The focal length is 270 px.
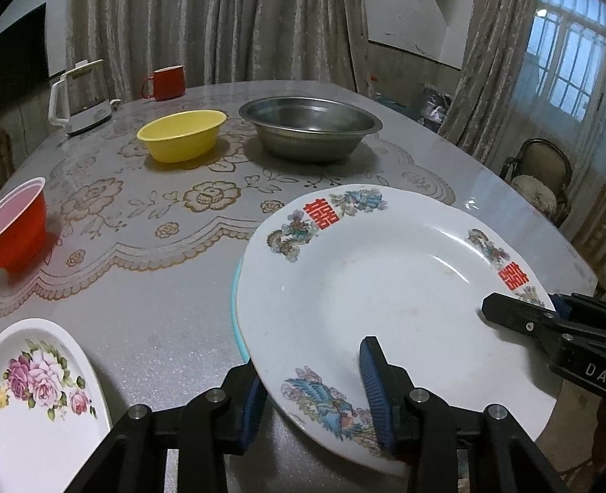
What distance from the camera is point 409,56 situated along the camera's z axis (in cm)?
195.8

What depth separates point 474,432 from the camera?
2.13 inches

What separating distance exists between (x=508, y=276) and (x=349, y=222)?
0.125 meters

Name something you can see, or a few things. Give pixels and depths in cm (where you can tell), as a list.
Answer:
- white plate [388,299]: 15.8 cm
- teal-rimmed dish [234,316]

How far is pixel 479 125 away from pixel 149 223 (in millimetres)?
2551

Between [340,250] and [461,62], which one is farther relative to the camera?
[461,62]

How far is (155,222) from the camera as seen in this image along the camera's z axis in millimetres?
212

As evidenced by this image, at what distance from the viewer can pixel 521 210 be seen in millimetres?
317

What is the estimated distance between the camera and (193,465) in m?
0.045

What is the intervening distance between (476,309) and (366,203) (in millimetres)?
109

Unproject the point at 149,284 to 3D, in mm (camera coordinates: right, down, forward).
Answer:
(-107, 24, 165)

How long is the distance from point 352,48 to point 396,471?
6.543 feet

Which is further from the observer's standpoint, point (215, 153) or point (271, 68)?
point (271, 68)

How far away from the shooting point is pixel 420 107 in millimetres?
2260

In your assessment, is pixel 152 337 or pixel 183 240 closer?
pixel 152 337

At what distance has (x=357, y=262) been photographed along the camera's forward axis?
0.569 feet

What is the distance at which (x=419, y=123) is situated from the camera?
90.49 inches

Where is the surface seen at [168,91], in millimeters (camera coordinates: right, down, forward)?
(-351, -412, 557)
